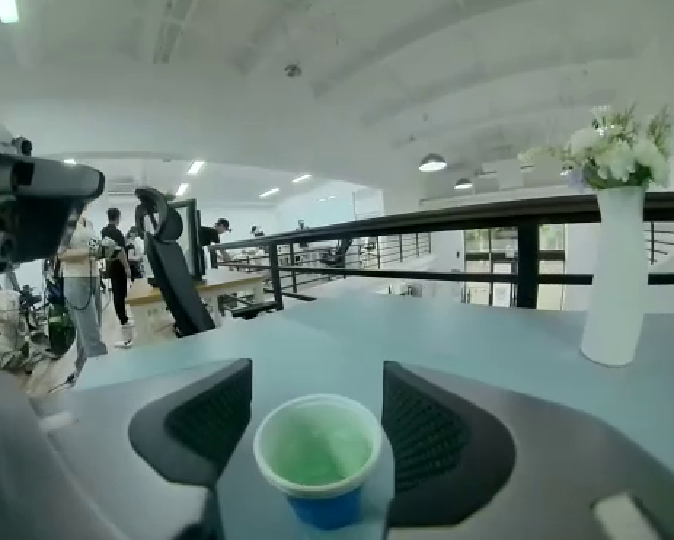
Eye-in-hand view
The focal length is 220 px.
Q: I'd like to know how much farther point [438, 242] is than point [194, 121] from where the camera is. Give it in m.
A: 5.24
Q: Point [411, 140] and the railing at [524, 258]: which of them is farther from the lens? If something is missing from the image, reply null.
A: point [411, 140]
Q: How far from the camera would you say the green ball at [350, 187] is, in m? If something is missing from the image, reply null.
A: null
Q: Depth to point [513, 141], please. Give it in m.
A: 4.18
